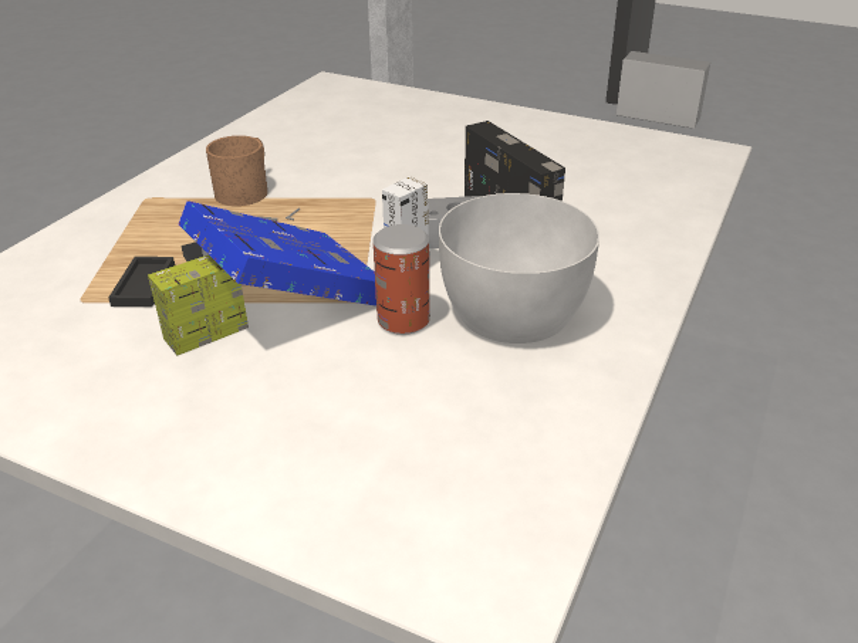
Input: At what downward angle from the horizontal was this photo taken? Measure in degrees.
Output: 36
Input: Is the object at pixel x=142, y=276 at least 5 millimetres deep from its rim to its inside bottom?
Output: Yes
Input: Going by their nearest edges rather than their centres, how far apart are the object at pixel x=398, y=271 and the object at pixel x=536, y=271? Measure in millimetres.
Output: 13
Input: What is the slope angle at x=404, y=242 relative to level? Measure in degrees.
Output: 1
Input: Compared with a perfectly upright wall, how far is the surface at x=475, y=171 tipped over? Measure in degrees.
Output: 0
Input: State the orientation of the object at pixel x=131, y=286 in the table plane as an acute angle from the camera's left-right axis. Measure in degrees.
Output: 88
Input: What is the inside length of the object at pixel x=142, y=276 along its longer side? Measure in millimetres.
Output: 89
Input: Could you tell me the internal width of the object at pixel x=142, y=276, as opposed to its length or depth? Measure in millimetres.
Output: 42
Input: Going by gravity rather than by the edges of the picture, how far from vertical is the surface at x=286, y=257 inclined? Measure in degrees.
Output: 60
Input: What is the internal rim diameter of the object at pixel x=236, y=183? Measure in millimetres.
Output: 76
